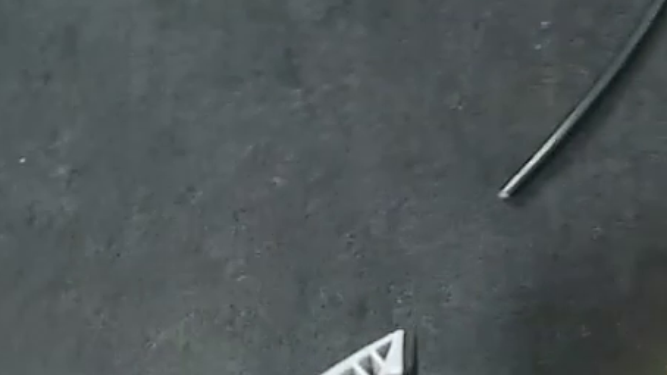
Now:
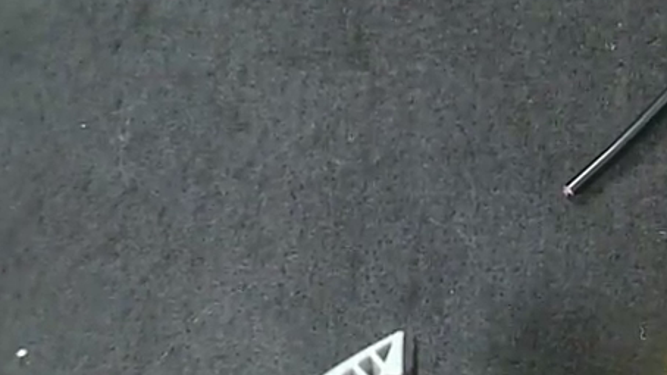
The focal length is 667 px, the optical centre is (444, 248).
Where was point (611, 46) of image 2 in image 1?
[537, 46]
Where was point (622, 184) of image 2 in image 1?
[555, 184]
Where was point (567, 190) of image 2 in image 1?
[503, 194]
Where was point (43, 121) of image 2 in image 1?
out of view
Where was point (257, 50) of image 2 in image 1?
[188, 73]
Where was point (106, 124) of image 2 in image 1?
[45, 157]
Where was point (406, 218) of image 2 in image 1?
[349, 232]
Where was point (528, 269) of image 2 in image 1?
[470, 274]
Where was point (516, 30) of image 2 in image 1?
[443, 35]
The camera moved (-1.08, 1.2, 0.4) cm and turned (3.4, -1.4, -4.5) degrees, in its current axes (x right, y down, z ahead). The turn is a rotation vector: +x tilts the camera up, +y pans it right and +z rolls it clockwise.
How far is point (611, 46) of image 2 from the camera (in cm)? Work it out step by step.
Match in image 1: (537, 46)
Lens distortion: small
With the camera's turn undone = (537, 46) rotated by (-3.4, 1.4, 4.5) degrees = (566, 96)
Shift in y = 96 − 46 = 50 px
Pixels from centre = 96 − 248 = -152 px
Depth = (focal length × move down − pixels from centre × move ahead) / shift = (667 × 1.2 − (-152) × 0.4) / 50 = (800.4 − (-60.8)) / 50 = 861.2 / 50 = 17.2 cm
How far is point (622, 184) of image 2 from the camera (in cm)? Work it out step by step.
Match in image 1: (555, 184)
Lens distortion: small
With the camera's turn undone = (555, 184) rotated by (-3.4, 1.4, 4.5) degrees = (575, 233)
Shift in y = 233 − 184 = 49 px
Pixels from centre = 233 − 248 = -15 px
Depth = (focal length × move down − pixels from centre × move ahead) / shift = (667 × 1.2 − (-15) × 0.4) / 49 = (800.4 − (-6)) / 49 = 806.4 / 49 = 16.5 cm
